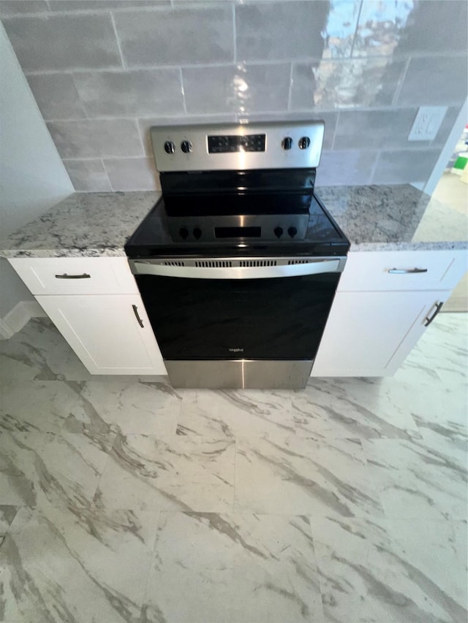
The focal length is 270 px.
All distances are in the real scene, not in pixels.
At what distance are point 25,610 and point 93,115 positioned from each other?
1824 millimetres

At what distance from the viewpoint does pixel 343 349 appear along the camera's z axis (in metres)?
1.22

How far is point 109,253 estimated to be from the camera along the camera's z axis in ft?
2.95

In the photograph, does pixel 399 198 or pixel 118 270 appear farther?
pixel 399 198

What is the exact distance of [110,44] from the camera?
0.97m

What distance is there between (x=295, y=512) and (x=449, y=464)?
2.35 ft

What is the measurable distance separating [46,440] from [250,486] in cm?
98

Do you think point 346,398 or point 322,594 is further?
point 346,398

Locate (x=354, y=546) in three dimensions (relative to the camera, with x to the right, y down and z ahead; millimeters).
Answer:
(436, 854, 964)

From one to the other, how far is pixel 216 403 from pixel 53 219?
1107mm

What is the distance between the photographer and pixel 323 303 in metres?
1.01

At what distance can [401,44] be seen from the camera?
37.6 inches

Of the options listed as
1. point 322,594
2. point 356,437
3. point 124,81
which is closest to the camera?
point 322,594

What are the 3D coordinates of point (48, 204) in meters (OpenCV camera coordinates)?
(-0.95, -0.55, 1.36)

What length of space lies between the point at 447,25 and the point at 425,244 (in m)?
0.79

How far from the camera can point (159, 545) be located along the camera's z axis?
38.3 inches

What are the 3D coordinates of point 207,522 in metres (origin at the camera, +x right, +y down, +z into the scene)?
(-0.10, 0.81, 1.02)

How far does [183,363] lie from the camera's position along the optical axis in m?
1.27

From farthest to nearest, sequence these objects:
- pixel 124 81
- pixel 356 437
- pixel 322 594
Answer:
pixel 356 437, pixel 124 81, pixel 322 594

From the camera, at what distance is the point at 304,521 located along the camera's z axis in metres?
1.01

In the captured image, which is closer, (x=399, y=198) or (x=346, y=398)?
(x=399, y=198)

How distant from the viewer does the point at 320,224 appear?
960mm

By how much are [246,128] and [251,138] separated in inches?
1.6
